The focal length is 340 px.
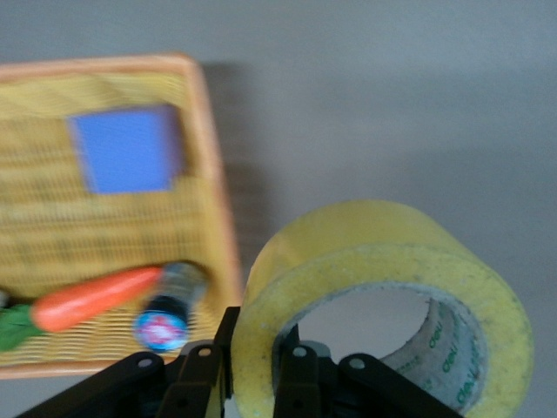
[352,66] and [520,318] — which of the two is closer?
[520,318]

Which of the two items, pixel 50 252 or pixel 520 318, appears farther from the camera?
pixel 50 252

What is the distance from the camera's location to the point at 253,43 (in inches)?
11.35

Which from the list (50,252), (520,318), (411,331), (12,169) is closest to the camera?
(520,318)

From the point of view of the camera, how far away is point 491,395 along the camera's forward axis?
12.0 cm

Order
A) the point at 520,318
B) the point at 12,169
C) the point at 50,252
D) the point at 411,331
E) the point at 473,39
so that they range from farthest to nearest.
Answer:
the point at 411,331 → the point at 50,252 → the point at 12,169 → the point at 473,39 → the point at 520,318

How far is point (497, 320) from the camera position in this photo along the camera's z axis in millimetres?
110

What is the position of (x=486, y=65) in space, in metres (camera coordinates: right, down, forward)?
(0.184, -0.132, 0.300)

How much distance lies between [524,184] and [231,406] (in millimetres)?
407

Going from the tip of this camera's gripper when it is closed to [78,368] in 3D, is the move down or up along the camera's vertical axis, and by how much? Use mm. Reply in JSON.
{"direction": "down", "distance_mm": 94}

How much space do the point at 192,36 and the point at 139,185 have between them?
0.135 m

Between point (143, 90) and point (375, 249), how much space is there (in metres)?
0.239

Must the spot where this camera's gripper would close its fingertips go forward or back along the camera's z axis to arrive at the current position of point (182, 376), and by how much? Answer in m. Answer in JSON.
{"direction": "back", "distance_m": 0.060}

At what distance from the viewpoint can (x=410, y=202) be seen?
345 millimetres

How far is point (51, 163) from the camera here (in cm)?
31.9

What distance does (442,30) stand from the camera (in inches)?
11.37

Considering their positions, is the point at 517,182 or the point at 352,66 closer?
the point at 352,66

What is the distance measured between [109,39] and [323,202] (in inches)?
9.49

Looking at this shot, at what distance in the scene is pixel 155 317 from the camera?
283 millimetres

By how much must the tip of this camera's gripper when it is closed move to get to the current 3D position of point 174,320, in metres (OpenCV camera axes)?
(-0.080, 0.029, 0.121)

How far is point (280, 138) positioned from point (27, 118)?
0.758 ft

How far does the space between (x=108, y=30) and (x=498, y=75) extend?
0.345 m

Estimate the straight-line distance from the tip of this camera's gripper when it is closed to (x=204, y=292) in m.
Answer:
0.202

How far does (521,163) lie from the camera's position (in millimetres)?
333

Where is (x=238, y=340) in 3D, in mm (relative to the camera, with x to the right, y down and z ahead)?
(-15, 45, 118)

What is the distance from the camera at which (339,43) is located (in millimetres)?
291

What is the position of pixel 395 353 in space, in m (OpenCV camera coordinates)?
(0.061, 0.076, 0.180)
